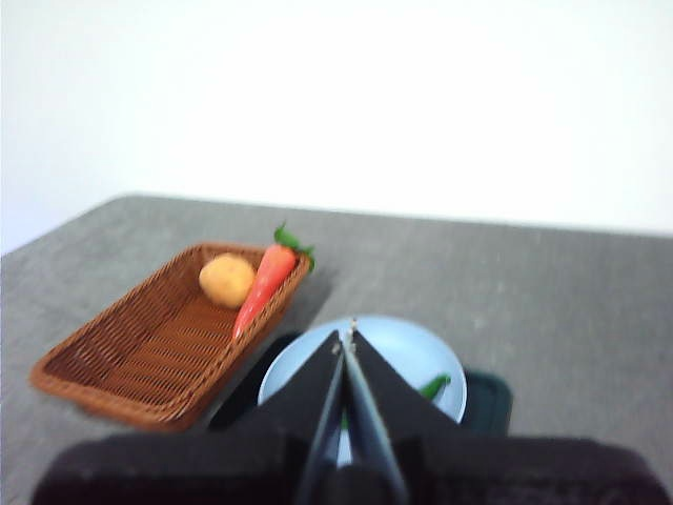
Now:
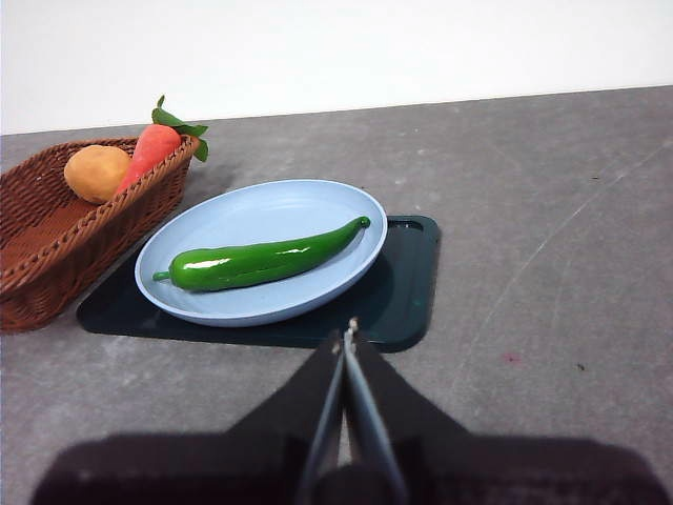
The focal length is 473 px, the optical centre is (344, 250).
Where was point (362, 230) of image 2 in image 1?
[443, 386]
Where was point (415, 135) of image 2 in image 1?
[497, 265]
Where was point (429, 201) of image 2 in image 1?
[504, 354]
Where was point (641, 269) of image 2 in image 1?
out of view
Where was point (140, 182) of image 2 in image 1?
[265, 310]
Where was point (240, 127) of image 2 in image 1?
[337, 224]
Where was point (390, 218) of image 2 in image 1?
[468, 372]
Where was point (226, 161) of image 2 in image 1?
[325, 266]
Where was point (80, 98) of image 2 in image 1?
[204, 176]
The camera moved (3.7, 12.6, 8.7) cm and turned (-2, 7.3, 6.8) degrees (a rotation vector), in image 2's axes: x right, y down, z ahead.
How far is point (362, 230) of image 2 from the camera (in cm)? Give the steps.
Same point in image 1: (443, 386)
Lens distortion: small
Without the rotation = (443, 386) rotated by (2, -7.3, -6.8) degrees = (395, 357)
Shift in y = 357 - 230 = 127 px
Pixels from centre = 357 - 250 = 107 px
Depth = (focal length * move down - pixels from centre * move ahead) / shift = (473 * 12.6 - 107 * 8.7) / 127 = (5959.8 - 930.9) / 127 = 5028.9 / 127 = 39.6 cm
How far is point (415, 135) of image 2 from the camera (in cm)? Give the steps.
Same point in image 1: (497, 265)
Lens distortion: small
Without the rotation = (497, 265) rotated by (2, -7.3, -6.8) degrees = (433, 234)
Shift in y = 234 - 135 = 99 px
Pixels from centre = 234 - 250 = -16 px
Depth = (focal length * move down - pixels from centre * move ahead) / shift = (473 * 12.6 - (-16) * 8.7) / 99 = (5959.8 - (-139.2)) / 99 = 6099 / 99 = 61.6 cm
